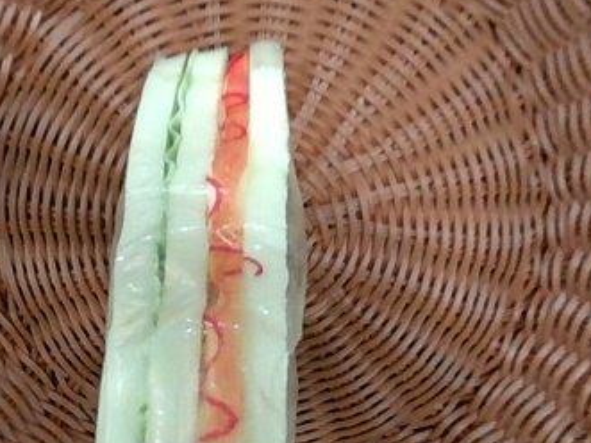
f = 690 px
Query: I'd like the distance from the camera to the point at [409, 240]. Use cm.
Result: That's 27 cm.
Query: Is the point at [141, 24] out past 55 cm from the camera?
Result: nope
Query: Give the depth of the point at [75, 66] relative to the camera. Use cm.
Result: About 26 cm from the camera.
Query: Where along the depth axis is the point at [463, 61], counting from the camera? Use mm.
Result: Its depth is about 256 mm.
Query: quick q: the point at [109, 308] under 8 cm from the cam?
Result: nope
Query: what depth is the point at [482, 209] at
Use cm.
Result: Estimated at 27 cm.
